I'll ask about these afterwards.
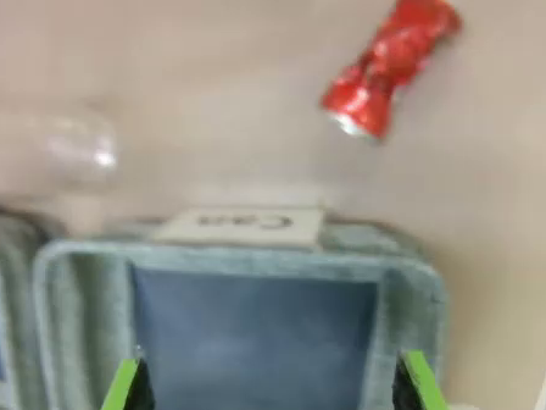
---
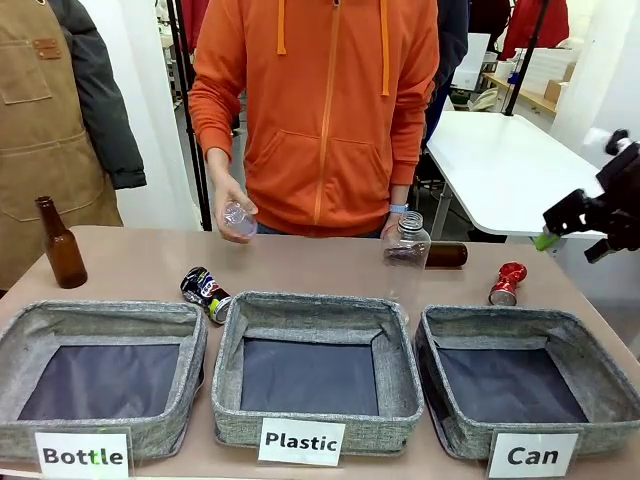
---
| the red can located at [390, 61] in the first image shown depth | 0.285 m |
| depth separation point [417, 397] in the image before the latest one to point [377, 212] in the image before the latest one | 0.229 m |
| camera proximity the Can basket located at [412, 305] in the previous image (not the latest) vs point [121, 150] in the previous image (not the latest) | The Can basket located at [412, 305] in the previous image (not the latest) |
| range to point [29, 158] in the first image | 0.390 m |
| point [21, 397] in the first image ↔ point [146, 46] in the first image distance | 0.322 m |
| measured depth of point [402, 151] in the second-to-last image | 0.329 m |
